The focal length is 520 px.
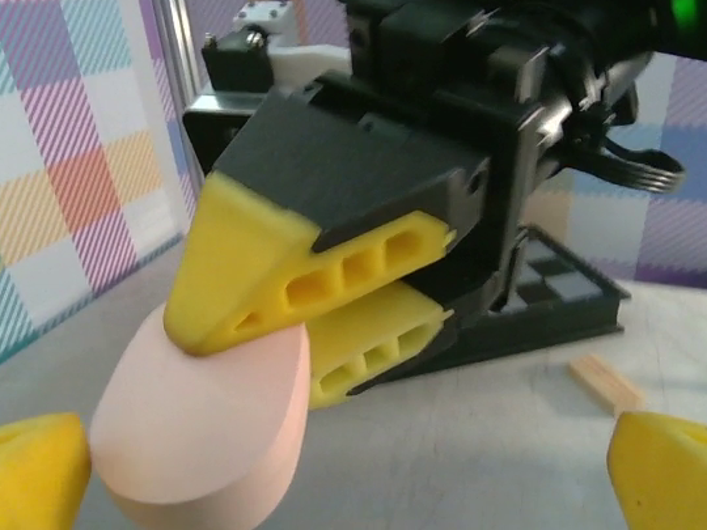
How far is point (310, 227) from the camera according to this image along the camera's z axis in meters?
0.104

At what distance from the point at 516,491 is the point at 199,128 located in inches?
12.88

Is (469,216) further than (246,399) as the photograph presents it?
Yes

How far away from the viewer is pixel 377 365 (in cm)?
14.6

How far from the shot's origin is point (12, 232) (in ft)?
1.854

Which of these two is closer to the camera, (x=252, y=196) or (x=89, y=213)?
(x=252, y=196)

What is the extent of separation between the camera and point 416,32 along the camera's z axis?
0.395ft

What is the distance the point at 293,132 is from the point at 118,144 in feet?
2.154

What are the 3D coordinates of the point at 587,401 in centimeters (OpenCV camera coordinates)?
(19.7, 11.5, 43.8)

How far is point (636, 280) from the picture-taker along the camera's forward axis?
66.4 centimetres

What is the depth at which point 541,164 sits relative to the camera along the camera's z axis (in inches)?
6.06

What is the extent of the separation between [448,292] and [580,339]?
41.7 cm

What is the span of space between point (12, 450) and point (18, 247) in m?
0.601

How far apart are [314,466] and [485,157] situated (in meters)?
0.340

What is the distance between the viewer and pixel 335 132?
0.399 feet

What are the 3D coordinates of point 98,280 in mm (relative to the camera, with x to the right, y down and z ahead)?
(-343, 21, 684)

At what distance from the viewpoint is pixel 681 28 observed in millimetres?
182

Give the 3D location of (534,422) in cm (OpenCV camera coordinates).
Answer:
(14.7, 12.7, 42.2)

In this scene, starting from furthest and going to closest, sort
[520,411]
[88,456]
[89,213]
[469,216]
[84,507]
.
[89,213] → [520,411] → [84,507] → [469,216] → [88,456]

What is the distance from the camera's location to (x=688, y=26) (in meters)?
0.180

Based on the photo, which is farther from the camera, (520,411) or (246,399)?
(520,411)

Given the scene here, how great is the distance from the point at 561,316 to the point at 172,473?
0.462m

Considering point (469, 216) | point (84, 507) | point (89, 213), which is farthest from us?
point (89, 213)
